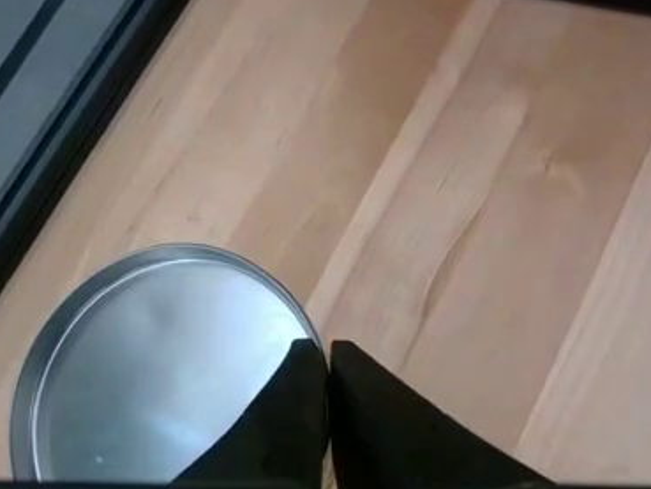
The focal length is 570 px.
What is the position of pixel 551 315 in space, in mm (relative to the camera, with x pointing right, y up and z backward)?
(78, -25, -207)

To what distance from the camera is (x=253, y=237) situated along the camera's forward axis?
0.779 ft

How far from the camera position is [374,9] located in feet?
0.863

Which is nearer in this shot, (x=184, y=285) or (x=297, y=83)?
(x=184, y=285)

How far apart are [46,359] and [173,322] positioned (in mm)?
28

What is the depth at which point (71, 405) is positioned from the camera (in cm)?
10.5

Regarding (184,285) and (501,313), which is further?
(501,313)

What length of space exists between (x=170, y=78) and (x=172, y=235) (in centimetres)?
8.2

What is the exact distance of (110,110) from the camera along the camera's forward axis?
27.7 centimetres

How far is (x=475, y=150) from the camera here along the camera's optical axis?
23.2cm

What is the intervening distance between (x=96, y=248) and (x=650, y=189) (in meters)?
0.222

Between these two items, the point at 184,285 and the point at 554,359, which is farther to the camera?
the point at 554,359

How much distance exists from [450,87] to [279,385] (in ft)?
0.624

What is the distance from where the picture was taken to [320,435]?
2.75 inches

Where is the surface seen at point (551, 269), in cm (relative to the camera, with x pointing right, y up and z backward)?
(8.0, -0.9, -21.2)

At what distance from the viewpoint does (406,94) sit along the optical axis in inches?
9.69

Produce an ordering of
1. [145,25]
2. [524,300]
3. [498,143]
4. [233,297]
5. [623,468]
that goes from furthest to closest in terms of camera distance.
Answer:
[145,25] → [498,143] → [524,300] → [623,468] → [233,297]

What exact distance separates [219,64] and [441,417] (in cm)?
23.2

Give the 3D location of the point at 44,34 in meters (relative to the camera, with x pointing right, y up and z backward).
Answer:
(-0.688, 0.516, -1.348)

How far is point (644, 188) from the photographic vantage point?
21.6cm

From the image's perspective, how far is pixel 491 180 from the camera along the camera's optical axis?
227mm

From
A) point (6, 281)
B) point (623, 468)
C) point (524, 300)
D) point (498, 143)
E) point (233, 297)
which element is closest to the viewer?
point (233, 297)

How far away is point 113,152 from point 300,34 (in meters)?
0.104
